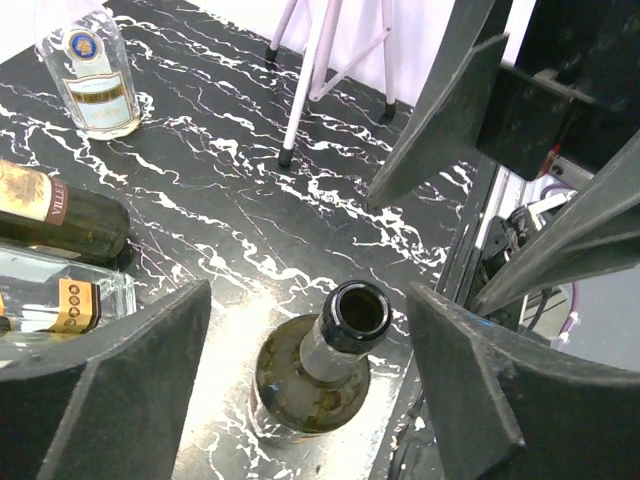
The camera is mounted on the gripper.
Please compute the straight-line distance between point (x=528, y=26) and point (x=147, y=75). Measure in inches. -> Approx. 23.0 inches.
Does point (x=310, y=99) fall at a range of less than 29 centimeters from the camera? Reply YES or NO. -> NO.
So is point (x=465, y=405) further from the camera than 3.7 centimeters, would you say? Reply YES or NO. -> YES.
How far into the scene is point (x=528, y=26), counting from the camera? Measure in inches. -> Approx. 7.0 inches.
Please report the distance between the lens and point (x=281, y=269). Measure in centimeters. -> Approx. 48.0 centimeters.
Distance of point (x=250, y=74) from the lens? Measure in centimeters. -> Approx. 64.9 centimeters.
